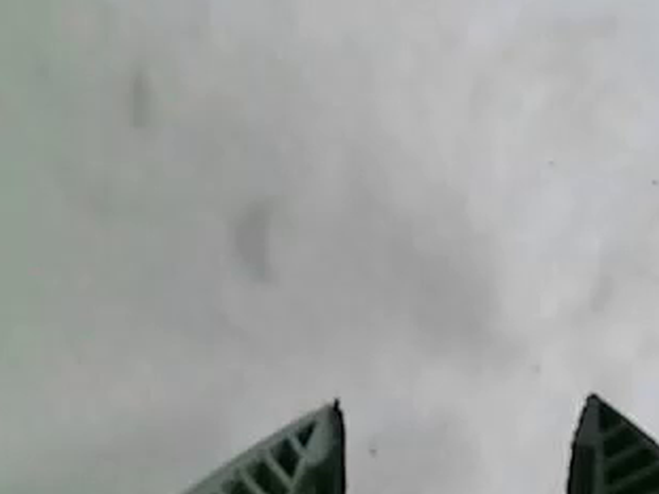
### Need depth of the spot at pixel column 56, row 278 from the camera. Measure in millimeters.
137 mm

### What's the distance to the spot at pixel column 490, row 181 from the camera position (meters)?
0.127 m

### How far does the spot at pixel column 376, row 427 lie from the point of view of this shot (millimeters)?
136 mm

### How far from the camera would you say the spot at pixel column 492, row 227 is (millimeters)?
128 mm

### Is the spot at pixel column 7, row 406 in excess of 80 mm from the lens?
yes

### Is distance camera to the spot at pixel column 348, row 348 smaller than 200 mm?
yes

